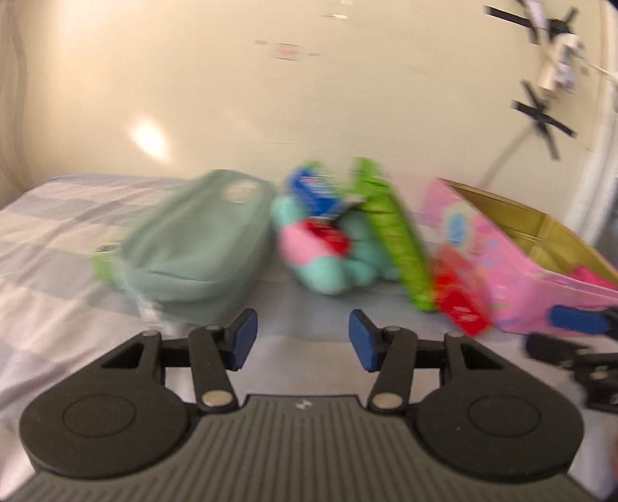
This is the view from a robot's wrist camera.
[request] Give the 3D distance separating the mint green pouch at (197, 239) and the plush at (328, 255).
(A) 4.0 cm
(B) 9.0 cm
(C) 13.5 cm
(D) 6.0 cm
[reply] B
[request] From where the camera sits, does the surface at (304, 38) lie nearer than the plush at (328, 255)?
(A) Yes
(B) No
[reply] B
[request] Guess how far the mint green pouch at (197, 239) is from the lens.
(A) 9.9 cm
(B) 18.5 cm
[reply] B
